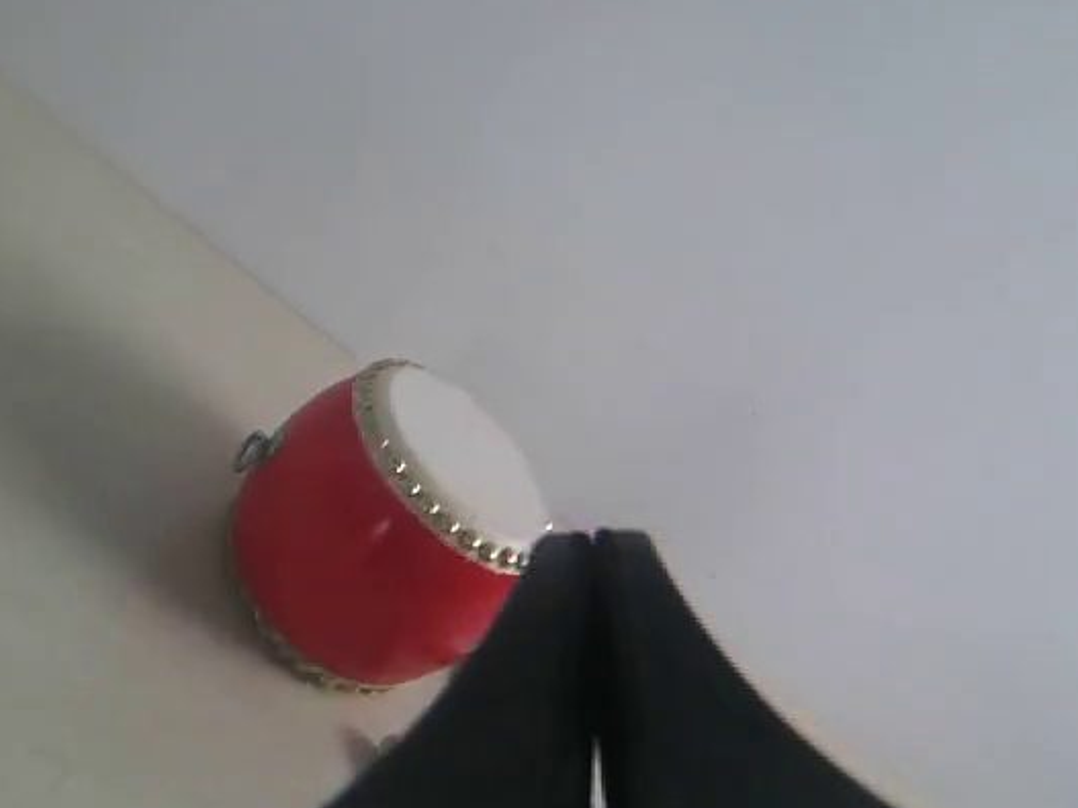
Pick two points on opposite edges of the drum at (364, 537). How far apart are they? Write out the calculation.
Physical size ≈ 14.5 cm
Endpoints: (246, 600), (522, 455)
Size in the image = √((522 − 246)² + (600 − 455)²) = 312 px
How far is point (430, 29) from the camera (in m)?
0.610
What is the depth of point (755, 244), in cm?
69.5
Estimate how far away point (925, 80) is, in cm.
65.2
